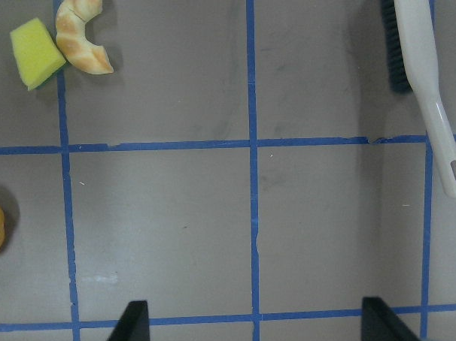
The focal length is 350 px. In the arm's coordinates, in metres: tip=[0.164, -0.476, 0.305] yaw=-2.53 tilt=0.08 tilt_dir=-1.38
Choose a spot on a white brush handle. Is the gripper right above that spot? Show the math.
White brush handle: at (414, 16)
Where the gripper would land: (230, 218)
Gap right in the picture: about 0.218 m
Gap up in the picture: about 0.241 m
Picture right, in the arm's axes = (cos(yaw), sin(yaw)) = (cos(-2.53), sin(-2.53)) = (-0.819, -0.574)
Picture up, in the arm's axes = (-sin(yaw), cos(yaw)) = (0.574, -0.819)
Move = gap right * picture right + gap up * picture up = 0.218 * (-0.819, -0.574) + 0.241 * (0.574, -0.819) = (-0.040, -0.323) m
Goal = tip + move = (0.164, -0.476) + (-0.040, -0.323) = (0.124, -0.799) m
Length of the move = sqrt((-0.040)^2 + (-0.323)^2) = 0.325 m
Lined up (within 0.02 m)? 0.325 >= 0.02, so no
